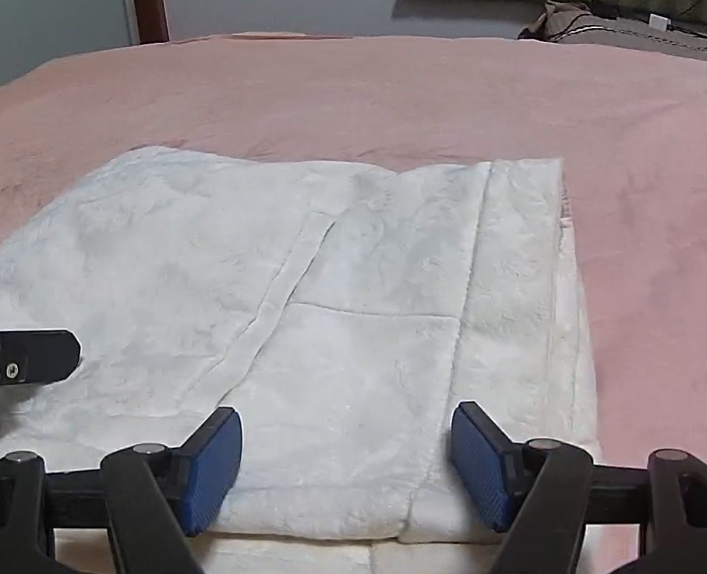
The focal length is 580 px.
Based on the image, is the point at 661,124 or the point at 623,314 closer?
the point at 623,314

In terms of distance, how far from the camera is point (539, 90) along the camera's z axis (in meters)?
0.532

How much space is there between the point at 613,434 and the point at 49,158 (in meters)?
0.522

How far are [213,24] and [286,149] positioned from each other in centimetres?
148.9

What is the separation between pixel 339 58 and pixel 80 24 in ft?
4.025

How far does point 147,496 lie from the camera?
79 mm

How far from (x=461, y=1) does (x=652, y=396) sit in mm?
1435

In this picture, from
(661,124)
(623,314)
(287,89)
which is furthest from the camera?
(287,89)

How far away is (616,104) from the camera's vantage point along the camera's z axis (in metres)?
0.495

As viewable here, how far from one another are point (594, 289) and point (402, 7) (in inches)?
55.92

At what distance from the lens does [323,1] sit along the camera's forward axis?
5.028ft

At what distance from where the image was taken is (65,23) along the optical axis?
140.8 cm

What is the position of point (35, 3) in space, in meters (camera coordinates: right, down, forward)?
(-0.861, -0.770, 1.277)

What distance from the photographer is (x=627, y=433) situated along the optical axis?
192 mm

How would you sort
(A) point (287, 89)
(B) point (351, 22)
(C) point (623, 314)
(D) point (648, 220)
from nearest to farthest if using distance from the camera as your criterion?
(C) point (623, 314)
(D) point (648, 220)
(A) point (287, 89)
(B) point (351, 22)

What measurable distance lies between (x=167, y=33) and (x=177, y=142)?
5.059 ft

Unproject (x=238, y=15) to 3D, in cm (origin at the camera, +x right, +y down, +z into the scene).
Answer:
(-35.4, -84.1, 164.5)

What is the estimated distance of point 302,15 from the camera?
1576mm

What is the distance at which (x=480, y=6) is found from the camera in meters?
1.374

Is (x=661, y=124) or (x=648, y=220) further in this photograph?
(x=661, y=124)

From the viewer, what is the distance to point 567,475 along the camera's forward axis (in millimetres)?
88

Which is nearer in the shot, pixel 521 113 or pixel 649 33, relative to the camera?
pixel 521 113

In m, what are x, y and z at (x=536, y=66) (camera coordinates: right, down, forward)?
(0.207, -0.251, 0.608)
